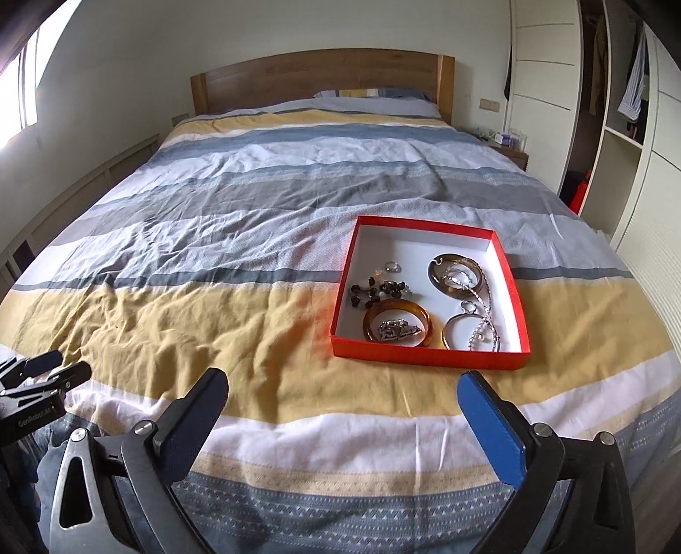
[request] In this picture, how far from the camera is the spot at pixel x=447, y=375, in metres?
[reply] Roughly 0.23 metres.
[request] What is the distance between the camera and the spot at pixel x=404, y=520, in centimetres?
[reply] Roughly 13 centimetres.
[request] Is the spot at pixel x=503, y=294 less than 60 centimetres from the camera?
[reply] Yes.
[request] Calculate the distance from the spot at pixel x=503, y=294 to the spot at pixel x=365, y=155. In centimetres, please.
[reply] Roughly 56 centimetres.
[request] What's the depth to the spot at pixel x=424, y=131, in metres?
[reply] Roughly 1.04 metres.
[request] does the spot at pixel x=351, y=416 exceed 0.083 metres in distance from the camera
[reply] Yes.
